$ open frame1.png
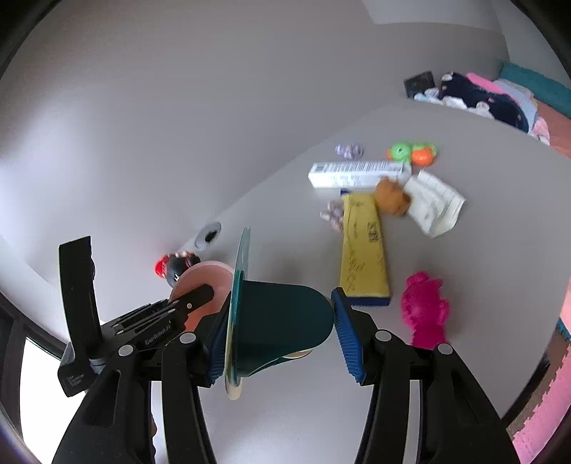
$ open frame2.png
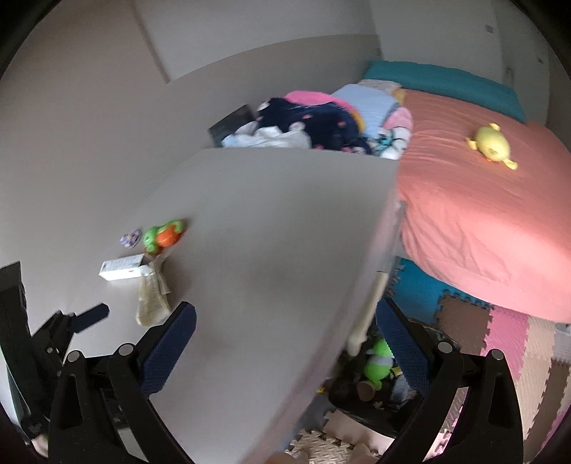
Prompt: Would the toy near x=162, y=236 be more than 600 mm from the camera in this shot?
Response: No

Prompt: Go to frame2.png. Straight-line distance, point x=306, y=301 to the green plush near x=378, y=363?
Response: Roughly 690 mm.

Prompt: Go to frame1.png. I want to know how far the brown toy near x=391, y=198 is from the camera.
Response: The brown toy near x=391, y=198 sits about 219 mm away.

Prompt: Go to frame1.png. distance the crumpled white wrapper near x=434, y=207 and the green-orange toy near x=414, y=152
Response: ~117 mm

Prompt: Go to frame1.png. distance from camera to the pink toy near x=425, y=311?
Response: Roughly 129 mm.

